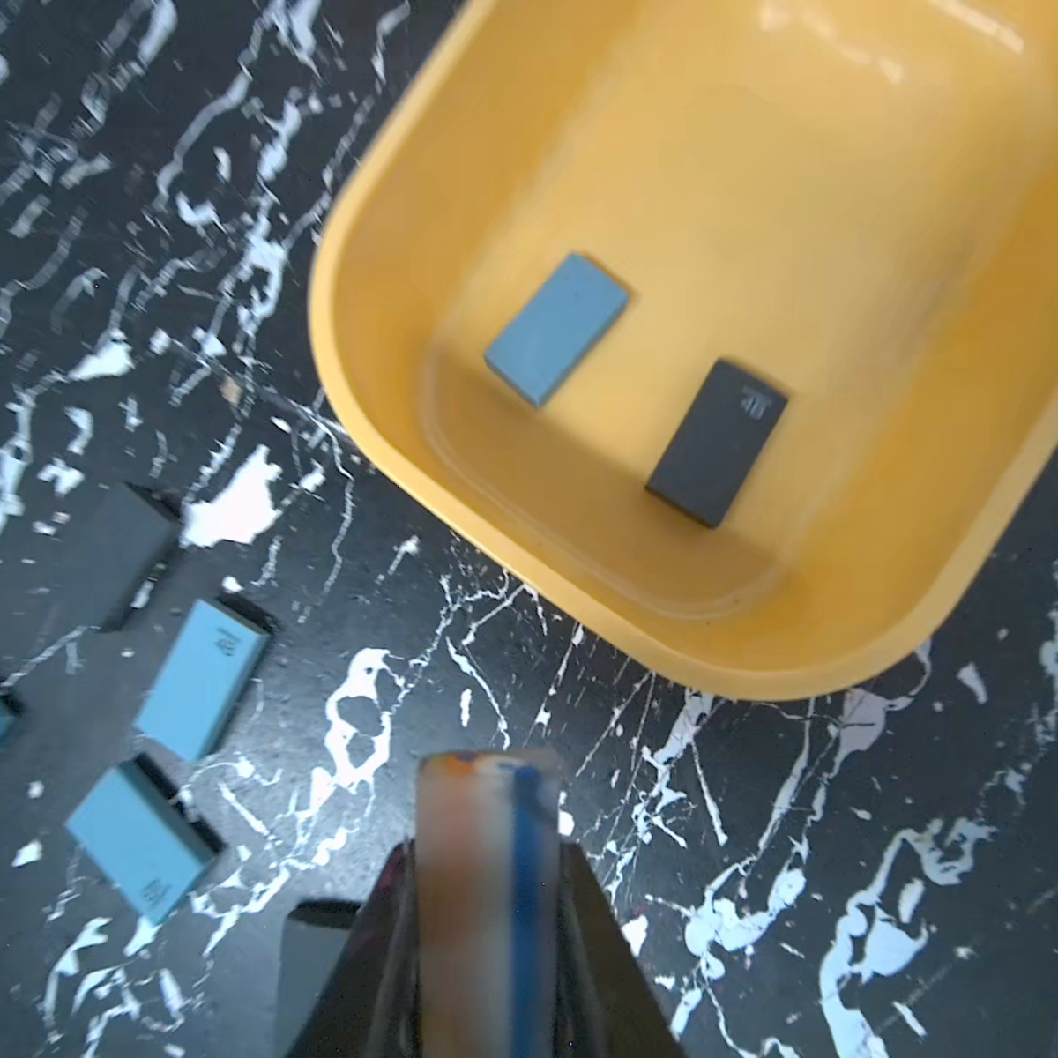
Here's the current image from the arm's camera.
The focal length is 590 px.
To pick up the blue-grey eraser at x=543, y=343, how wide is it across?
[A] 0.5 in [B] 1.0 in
B
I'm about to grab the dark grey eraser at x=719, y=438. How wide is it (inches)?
1.0 in
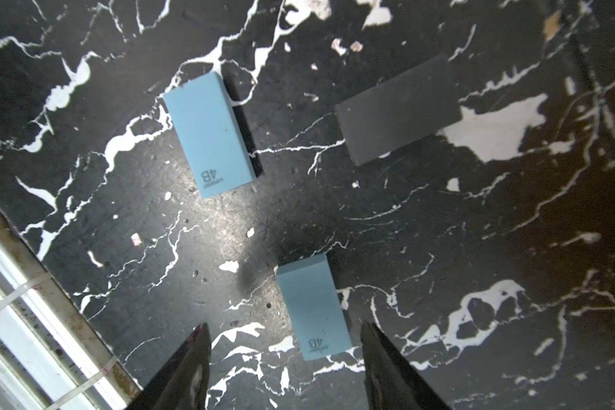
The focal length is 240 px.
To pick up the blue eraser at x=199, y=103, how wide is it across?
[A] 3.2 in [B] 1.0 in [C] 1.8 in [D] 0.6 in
B
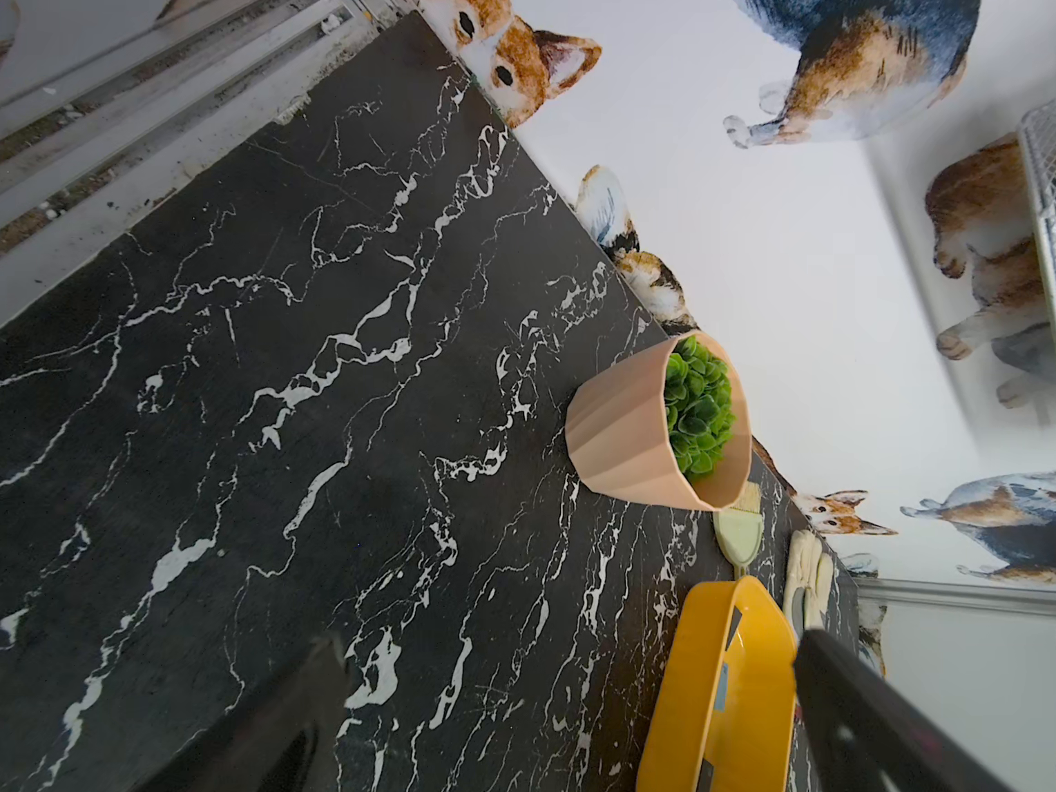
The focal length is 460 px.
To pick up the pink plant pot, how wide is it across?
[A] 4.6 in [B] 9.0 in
A
